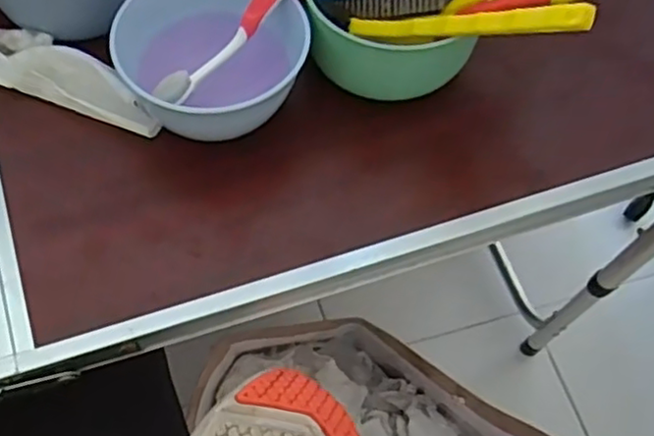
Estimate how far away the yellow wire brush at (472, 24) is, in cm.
36.4
